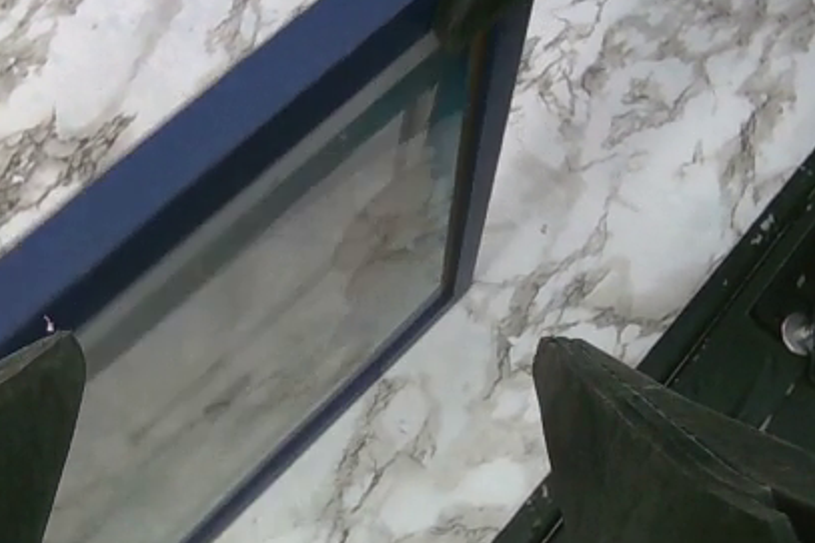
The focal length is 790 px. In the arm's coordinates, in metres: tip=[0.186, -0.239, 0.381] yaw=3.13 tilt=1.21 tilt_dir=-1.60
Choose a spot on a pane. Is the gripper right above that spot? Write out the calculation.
Pane: pixel (233, 341)
Where the gripper would land: (305, 480)
Offset right in the picture: about -0.028 m
Offset up in the picture: about 0.037 m
Picture right, in the arm's axes = (cos(yaw), sin(yaw)) = (cos(3.13), sin(3.13)) = (-1.000, 0.012)
Picture up, in the arm's axes = (-sin(yaw), cos(yaw)) = (-0.012, -1.000)
Move = offset right * picture right + offset up * picture up = -0.028 * (-1.000, 0.012) + 0.037 * (-0.012, -1.000) = (0.028, -0.037) m
New position = tip + move = (0.186, -0.239) + (0.028, -0.037) = (0.214, -0.276) m
Length of the move = sqrt(0.028^2 + (-0.037)^2) = 0.046 m
Lined up (within 0.02 m)? 0.046 >= 0.02, so no
